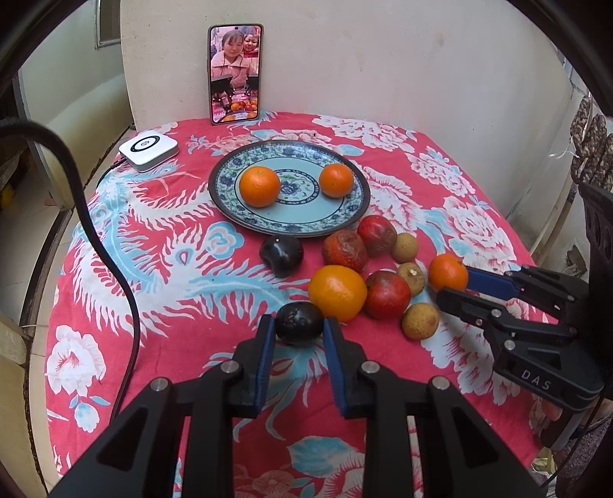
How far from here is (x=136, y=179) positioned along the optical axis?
0.682 feet

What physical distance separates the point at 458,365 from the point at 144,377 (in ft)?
0.703

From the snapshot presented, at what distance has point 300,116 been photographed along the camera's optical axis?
0.329 meters

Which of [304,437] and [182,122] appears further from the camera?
[182,122]

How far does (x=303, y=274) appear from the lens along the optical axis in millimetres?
161

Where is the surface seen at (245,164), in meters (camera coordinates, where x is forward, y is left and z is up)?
(0.227, 0.053, 0.103)

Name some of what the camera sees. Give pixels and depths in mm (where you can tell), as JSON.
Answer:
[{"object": "orange", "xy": [446, 272], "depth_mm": 142}, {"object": "dark plum", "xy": [300, 324], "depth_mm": 117}, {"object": "phone", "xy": [235, 73], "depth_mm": 242}, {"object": "blue patterned plate", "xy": [226, 199], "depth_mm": 189}, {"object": "black cable", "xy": [96, 238]}]

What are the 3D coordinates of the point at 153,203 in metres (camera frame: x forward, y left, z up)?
(0.187, 0.135, 0.056)

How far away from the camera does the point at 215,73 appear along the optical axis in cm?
23.2

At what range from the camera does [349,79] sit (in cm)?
29.2

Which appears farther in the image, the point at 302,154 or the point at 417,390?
the point at 302,154

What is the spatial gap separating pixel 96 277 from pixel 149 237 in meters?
0.059

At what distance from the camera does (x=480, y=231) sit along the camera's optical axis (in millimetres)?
225

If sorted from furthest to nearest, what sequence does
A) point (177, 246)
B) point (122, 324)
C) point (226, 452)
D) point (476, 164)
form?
point (476, 164)
point (177, 246)
point (122, 324)
point (226, 452)

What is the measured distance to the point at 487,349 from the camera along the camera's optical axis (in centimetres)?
13.8

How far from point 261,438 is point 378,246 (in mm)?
147

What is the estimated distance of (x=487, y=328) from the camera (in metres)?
0.103

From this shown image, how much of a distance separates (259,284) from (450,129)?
545 mm
